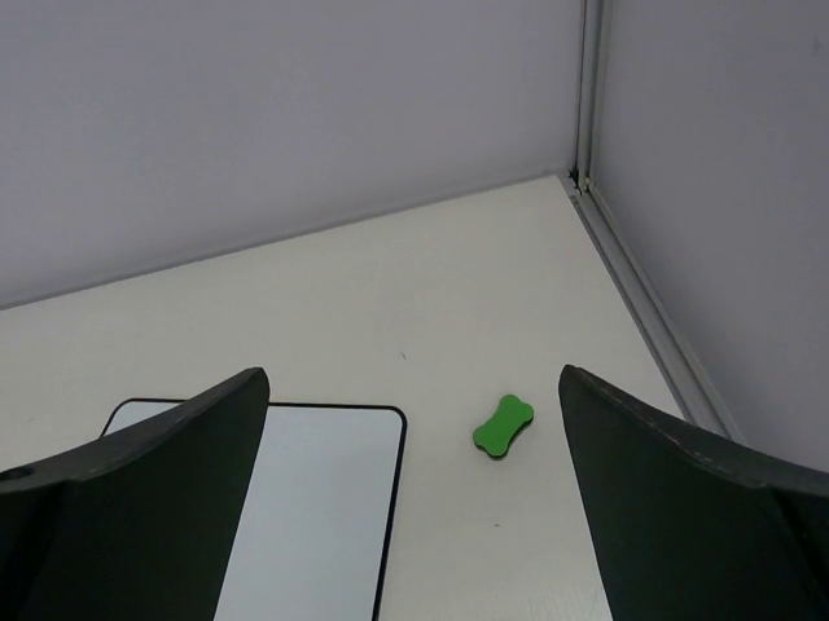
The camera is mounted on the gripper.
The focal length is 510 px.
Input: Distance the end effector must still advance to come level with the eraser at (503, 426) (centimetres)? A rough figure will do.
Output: about 18 cm
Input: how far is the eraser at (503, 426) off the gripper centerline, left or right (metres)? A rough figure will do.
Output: 0.10 m right
